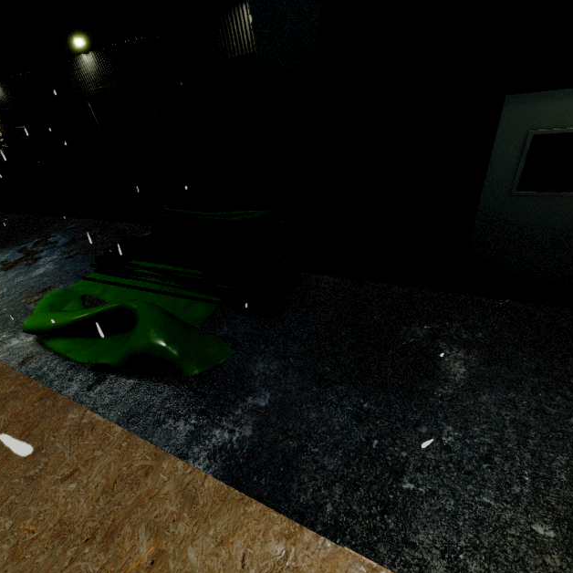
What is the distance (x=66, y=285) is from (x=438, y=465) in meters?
7.81

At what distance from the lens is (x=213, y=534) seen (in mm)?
1166

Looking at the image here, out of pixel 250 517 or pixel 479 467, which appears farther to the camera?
pixel 479 467

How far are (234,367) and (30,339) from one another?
4079mm

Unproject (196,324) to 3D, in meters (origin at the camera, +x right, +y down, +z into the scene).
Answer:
(-1.50, 0.63, 4.83)

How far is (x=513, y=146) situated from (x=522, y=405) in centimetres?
303

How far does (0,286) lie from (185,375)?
6.60 metres

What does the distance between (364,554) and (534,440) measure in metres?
1.93

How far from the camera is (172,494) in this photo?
130cm

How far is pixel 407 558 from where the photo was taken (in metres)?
2.30

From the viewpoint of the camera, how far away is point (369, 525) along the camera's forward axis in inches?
98.1

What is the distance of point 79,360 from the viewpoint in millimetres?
4448

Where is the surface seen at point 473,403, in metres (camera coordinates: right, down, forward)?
(2.02, 1.28, 3.18)

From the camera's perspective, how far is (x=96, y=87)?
14490 mm

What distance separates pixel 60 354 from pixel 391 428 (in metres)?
4.97

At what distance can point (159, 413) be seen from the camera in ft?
12.0

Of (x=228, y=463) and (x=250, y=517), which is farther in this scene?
(x=228, y=463)

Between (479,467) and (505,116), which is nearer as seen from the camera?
(479,467)

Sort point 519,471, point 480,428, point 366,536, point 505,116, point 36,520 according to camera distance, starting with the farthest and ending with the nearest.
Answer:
1. point 505,116
2. point 480,428
3. point 519,471
4. point 366,536
5. point 36,520

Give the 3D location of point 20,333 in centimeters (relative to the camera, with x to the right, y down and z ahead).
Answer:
(-499, 89, 545)

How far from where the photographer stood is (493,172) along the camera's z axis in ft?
12.6

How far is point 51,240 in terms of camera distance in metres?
9.23

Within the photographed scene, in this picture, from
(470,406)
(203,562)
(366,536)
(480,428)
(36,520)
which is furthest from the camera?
(470,406)
